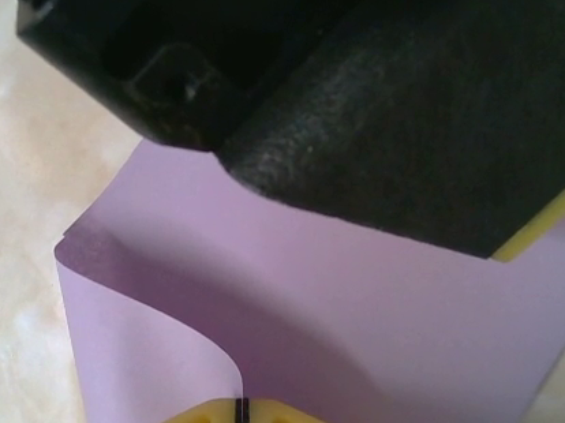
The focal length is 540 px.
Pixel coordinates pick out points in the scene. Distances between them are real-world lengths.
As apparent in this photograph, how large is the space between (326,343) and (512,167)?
5.9cm

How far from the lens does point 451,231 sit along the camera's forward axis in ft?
0.20

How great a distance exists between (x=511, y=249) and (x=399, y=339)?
41 mm

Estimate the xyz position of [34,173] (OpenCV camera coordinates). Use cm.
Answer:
(-6.5, -1.0, 13.7)

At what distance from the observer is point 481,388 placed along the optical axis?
0.10 metres

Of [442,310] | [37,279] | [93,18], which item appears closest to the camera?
[93,18]

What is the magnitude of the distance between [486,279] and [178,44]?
78 millimetres

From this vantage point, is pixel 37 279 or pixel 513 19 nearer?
pixel 513 19

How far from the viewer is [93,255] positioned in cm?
12.6

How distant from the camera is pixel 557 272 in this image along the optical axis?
10.0cm

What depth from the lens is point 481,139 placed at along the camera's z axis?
56 millimetres

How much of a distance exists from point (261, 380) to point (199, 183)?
45 millimetres

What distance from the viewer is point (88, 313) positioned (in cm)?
12.4

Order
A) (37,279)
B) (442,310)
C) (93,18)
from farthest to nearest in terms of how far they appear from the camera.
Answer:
(37,279), (442,310), (93,18)

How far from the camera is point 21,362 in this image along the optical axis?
0.13 m

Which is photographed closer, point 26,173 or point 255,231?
point 255,231

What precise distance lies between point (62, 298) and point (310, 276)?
6.3 centimetres

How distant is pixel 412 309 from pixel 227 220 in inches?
1.68

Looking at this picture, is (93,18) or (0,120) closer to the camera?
(93,18)

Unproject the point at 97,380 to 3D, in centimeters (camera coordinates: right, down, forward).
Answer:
(-4.3, 3.9, 12.0)

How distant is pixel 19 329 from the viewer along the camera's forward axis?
0.13 metres

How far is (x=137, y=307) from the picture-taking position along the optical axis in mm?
119

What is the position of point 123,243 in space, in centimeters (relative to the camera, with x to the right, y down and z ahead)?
(-3.8, 0.8, 12.4)
